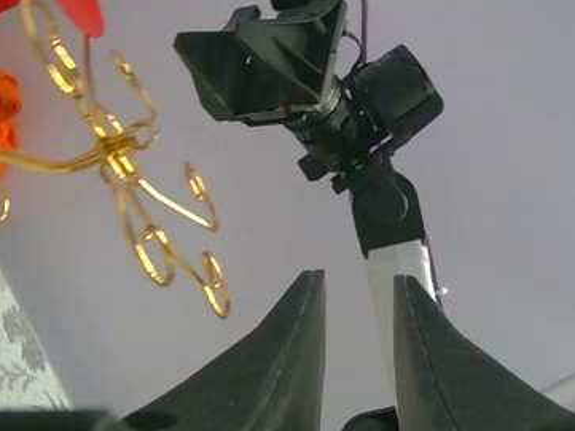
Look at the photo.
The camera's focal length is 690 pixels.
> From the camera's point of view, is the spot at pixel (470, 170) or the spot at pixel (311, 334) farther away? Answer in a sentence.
Looking at the spot at pixel (311, 334) and the spot at pixel (470, 170), the one further back is the spot at pixel (470, 170).
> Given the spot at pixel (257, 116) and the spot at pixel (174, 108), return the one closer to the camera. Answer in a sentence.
Comparing the spot at pixel (257, 116) and the spot at pixel (174, 108), the smaller distance from the camera belongs to the spot at pixel (257, 116).
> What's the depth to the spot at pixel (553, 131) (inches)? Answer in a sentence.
The distance between the lens and the spot at pixel (553, 131) is 35.7 inches.
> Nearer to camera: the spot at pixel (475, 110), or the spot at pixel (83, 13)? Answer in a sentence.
Of the spot at pixel (475, 110) and the spot at pixel (83, 13), the camera is closer to the spot at pixel (83, 13).
